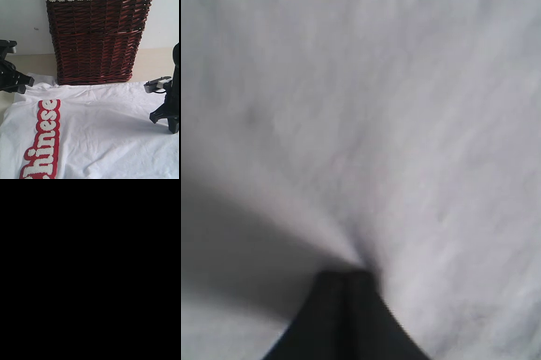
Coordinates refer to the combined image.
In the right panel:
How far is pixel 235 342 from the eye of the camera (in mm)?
120

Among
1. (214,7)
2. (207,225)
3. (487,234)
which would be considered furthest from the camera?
(487,234)

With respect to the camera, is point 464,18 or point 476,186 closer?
point 464,18

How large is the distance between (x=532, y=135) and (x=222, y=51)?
0.070 meters

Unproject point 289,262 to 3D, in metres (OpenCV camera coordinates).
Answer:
(-0.017, 0.020, 0.111)

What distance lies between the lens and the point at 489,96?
0.333 ft

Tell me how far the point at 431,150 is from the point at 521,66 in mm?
25

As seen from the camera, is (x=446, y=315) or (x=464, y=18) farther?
(x=446, y=315)

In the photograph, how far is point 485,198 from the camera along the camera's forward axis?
0.376 feet

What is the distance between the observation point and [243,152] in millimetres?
94

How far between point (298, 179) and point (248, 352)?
5.4cm

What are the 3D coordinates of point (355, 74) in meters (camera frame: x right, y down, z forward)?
(-0.001, -0.021, 0.092)

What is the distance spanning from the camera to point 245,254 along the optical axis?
0.348 ft

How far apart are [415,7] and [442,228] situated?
0.177 feet

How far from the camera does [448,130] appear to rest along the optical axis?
104 mm

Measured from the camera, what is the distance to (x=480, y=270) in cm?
12.6

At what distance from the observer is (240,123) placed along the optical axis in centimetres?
9.1

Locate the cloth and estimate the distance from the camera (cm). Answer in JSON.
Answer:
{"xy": [418, 113], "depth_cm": 10.0}
